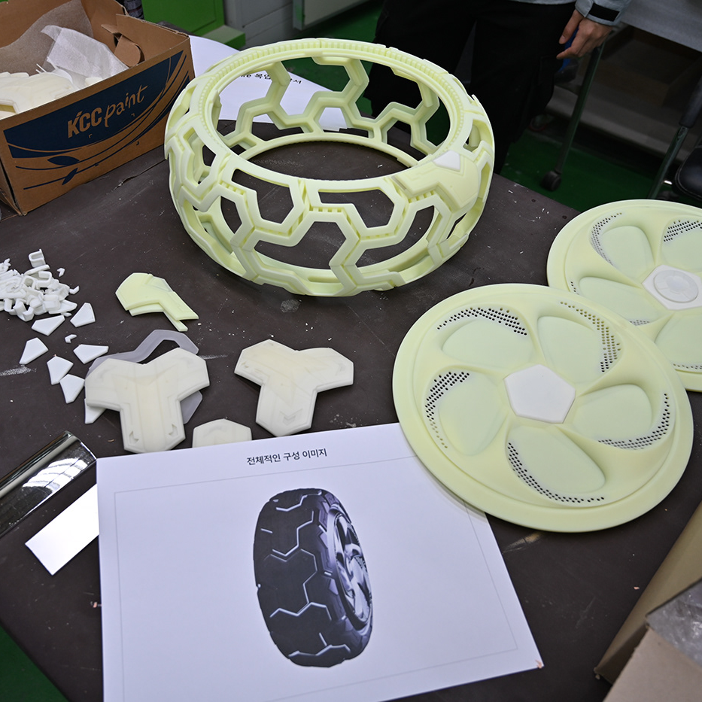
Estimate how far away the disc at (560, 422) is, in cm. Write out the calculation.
Opposite edges: (394, 407), (691, 407)
Real size ≈ 37.8 cm
Apparent size = 691 - 394 = 297 px
Focal length ≈ 700 px
Distance from the camera = focal length · real size / apparent size = 700 · 37.8 / 297 = 89.1 cm
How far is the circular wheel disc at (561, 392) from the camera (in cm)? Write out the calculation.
Opposite edges: (396, 407), (691, 409)
Real size ≈ 37.6 cm
Apparent size = √((691 - 396)² + (409 - 407)²) = 295 px
Distance from the camera = focal length · real size / apparent size = 700 · 37.6 / 295 = 89.2 cm
